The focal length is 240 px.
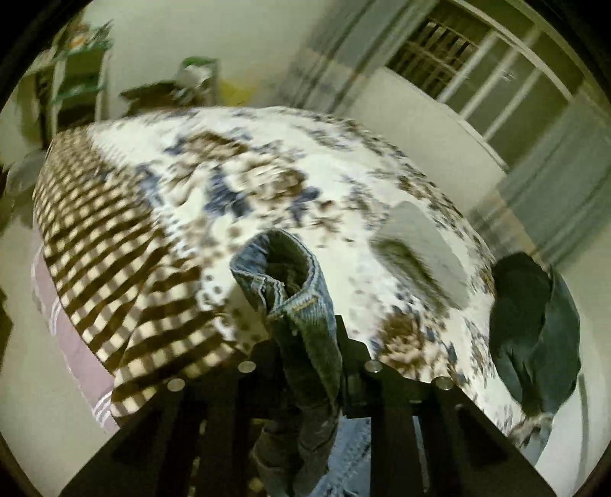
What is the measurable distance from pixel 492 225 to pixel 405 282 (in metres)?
1.443

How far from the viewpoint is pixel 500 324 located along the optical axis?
1.977 feet

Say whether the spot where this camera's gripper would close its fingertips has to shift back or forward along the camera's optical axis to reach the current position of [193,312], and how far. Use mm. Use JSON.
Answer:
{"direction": "forward", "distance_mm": 126}

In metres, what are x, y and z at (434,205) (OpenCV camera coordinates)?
(0.630, -0.257, 1.033)

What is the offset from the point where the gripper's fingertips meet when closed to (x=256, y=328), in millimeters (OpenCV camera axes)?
(-66, 56, 155)

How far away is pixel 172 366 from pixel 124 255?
16.1 centimetres

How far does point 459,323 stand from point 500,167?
1.478 m

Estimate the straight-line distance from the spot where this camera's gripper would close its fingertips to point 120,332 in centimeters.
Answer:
23.4

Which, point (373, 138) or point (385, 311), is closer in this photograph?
point (385, 311)

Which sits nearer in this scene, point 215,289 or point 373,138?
point 215,289

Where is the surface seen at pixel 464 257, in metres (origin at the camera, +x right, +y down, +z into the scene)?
(0.675, 0.000, 0.855)

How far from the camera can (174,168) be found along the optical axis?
37.9cm

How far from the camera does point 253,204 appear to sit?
421 mm

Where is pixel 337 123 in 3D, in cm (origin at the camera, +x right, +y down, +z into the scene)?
(15.2, -71.3, 110.6)

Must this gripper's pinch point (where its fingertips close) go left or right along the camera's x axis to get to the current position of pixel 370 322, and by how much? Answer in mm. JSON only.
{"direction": "right", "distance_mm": 109}

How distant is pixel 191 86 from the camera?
3.196 feet

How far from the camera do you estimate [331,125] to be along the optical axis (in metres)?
1.027

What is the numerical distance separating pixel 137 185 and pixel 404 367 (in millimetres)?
578

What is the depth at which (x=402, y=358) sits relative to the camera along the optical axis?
377mm

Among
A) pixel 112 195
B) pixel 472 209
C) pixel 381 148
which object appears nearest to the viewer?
pixel 112 195

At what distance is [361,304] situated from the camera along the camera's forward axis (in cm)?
40.4

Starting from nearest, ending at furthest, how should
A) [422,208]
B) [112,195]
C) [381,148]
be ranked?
1. [112,195]
2. [422,208]
3. [381,148]

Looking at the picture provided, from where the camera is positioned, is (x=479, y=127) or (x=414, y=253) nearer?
(x=414, y=253)

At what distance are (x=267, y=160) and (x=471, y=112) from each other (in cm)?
180.1

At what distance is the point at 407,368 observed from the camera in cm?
36.8

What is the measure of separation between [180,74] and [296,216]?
4.418ft

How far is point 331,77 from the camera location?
5.043 feet
